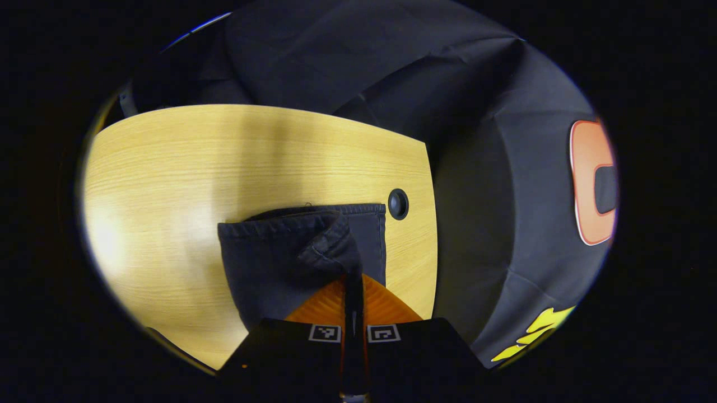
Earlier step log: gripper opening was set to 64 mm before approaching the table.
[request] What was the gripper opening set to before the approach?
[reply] The gripper opening was set to 64 mm.
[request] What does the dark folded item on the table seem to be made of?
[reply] It seems to be made of dark denim fabric.
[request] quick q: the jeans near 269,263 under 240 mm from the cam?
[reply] yes
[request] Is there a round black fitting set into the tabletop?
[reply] Yes, near the right side.
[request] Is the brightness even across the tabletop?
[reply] No, there's a bright glare at the left.
